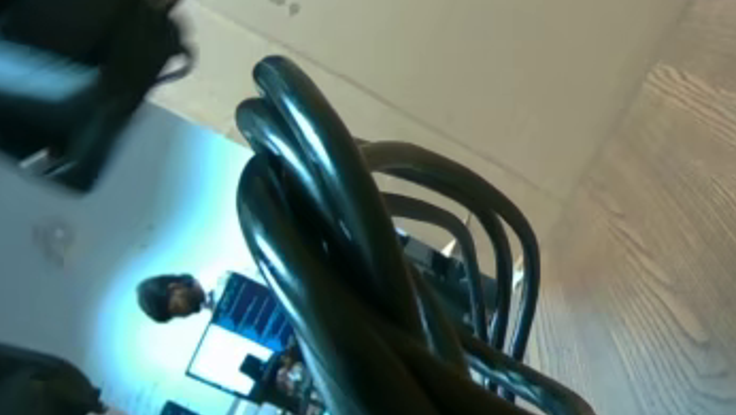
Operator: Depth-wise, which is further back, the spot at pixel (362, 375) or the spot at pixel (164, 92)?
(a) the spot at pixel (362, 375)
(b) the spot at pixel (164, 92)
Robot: b
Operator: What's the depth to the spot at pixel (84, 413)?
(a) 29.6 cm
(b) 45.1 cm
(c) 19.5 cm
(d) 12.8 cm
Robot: b
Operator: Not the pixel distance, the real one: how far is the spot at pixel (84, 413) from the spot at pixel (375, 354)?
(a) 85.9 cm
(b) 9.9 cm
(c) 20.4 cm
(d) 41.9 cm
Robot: d
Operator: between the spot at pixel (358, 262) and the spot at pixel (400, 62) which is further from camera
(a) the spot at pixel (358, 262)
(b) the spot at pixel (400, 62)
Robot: b
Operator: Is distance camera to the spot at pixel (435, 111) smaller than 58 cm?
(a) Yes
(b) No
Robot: b
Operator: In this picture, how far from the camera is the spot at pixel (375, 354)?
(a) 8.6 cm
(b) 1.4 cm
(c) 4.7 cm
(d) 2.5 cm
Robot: a
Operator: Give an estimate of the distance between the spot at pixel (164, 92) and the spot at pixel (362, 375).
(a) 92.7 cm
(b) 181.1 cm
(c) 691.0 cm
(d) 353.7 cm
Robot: a
